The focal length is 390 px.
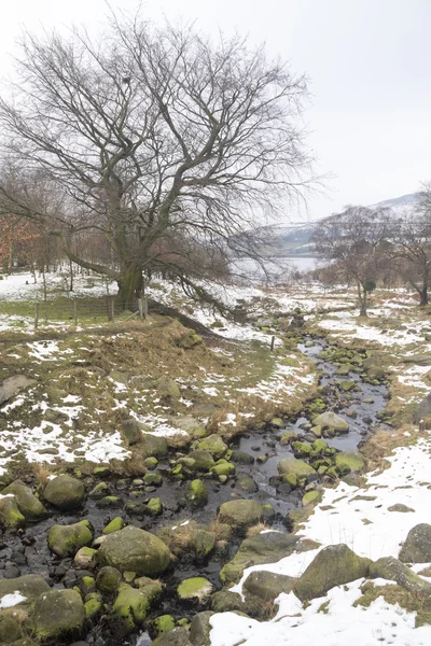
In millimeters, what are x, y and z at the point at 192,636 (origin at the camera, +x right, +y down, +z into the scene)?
(-275, 3725, 4656)

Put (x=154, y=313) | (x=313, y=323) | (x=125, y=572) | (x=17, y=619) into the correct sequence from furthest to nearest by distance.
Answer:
(x=313, y=323) → (x=154, y=313) → (x=125, y=572) → (x=17, y=619)

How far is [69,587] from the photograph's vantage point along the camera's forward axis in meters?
5.79

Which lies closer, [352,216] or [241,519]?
[241,519]

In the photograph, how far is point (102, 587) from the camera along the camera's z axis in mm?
5754

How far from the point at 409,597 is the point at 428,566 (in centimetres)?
95

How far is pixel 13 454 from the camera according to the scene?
8914mm

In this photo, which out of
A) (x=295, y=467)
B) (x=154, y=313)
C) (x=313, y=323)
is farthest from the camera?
(x=313, y=323)

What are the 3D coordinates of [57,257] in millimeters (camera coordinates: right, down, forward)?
(-14563, -6014, 36219)

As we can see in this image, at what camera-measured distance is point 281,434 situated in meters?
12.0

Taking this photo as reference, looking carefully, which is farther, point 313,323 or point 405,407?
point 313,323

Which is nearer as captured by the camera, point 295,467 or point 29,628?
point 29,628

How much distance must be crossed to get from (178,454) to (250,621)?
19.3 ft

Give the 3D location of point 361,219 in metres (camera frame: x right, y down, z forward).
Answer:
(14.48, -10.31, 38.94)

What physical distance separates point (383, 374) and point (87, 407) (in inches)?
537

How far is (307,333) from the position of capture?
3033 cm

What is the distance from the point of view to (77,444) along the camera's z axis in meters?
9.86

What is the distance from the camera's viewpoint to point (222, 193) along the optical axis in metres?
17.9

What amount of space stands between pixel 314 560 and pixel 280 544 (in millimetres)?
1410

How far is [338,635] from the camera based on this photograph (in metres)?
3.91

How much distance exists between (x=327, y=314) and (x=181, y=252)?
20509 millimetres

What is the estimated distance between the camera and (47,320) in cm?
1828

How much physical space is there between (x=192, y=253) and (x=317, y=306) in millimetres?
24909
